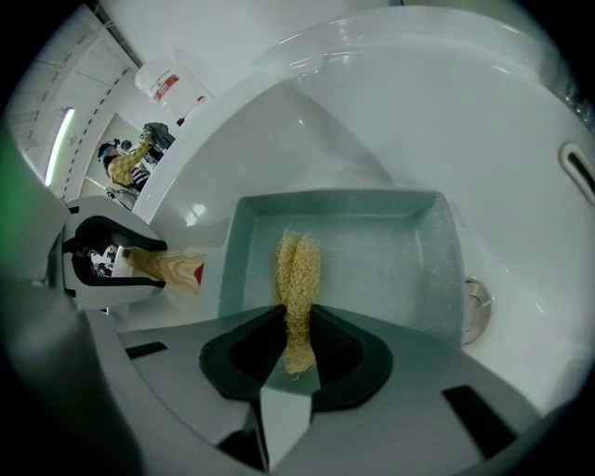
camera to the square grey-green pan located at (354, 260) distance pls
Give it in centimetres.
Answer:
12.4 cm
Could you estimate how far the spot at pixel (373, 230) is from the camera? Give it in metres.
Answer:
0.126 m
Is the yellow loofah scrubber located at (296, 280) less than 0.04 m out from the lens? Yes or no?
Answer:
no
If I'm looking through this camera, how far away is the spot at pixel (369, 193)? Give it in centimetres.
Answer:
10.7 cm
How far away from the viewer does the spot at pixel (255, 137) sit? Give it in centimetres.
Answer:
14.6 cm
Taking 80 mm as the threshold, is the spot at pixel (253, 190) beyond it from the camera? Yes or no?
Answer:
yes
